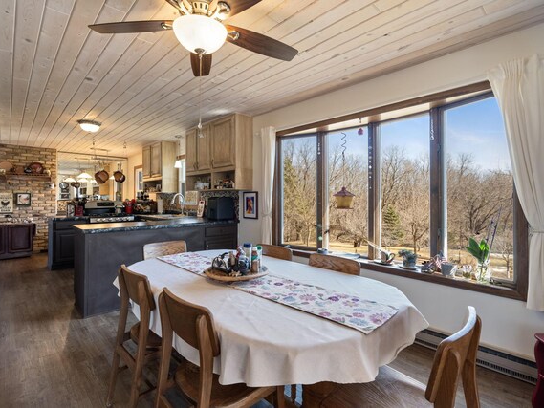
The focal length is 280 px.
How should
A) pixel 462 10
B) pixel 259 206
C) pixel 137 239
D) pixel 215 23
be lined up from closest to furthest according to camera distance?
pixel 215 23 → pixel 462 10 → pixel 137 239 → pixel 259 206

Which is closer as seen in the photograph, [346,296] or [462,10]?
[346,296]

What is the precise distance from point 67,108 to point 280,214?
3.21 m

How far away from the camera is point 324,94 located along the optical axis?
322 cm

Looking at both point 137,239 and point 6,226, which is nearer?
point 137,239

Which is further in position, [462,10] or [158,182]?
[158,182]

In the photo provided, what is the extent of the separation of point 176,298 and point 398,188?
2452 mm

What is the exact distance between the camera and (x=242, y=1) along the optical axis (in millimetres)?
1396

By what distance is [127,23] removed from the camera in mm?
1502

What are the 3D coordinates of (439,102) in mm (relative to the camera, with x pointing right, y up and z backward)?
(1454, 881, -2448)

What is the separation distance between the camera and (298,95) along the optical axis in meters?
3.29

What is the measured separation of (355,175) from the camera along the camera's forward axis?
318 cm

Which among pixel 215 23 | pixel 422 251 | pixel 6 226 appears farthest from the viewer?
pixel 6 226

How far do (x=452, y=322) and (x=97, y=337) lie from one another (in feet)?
10.2

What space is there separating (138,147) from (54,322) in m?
4.77

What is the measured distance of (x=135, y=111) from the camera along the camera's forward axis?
3894 millimetres

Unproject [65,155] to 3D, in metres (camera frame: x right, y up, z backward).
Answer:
(-5.59, 1.32, -7.49)

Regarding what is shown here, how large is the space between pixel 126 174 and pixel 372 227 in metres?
7.57

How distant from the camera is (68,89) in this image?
306cm

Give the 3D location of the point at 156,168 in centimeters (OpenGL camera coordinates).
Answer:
(-255, 78, -611)

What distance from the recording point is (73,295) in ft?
12.0

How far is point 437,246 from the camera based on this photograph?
2.55m

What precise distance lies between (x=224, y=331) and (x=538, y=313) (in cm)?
219
